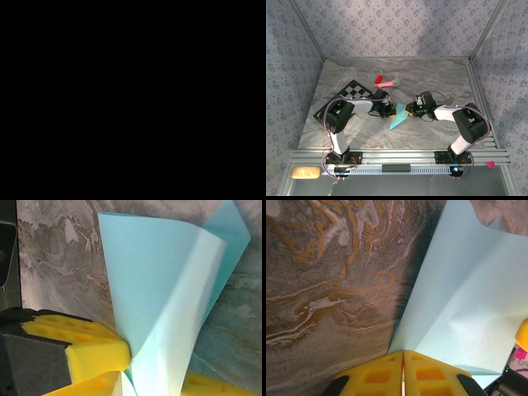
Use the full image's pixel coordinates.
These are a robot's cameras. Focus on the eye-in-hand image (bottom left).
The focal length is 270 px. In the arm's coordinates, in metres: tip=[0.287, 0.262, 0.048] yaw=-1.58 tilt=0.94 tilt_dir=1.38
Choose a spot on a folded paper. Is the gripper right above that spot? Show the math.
Folded paper: pixel (163, 288)
Going straight down, the gripper lands at: (206, 351)
Error right in the picture ≈ -0.017 m
Error up in the picture ≈ 0.026 m
Picture right, in the arm's axes = (cos(yaw), sin(yaw)) = (cos(-1.58), sin(-1.58)) = (-0.009, -1.000)
Picture up, in the arm's axes = (-sin(yaw), cos(yaw)) = (1.000, -0.009)
Move = error right · picture right + error up · picture up = -0.017 · (-0.009, -1.000) + 0.026 · (1.000, -0.009) = (0.026, 0.017) m
New position = tip + move = (0.287, 0.262) + (0.026, 0.017) = (0.313, 0.279) m
Distance to move = √(0.026² + 0.017²) = 0.031 m
Lined up (within 0.02 m)? 0.031 ≥ 0.02, so no
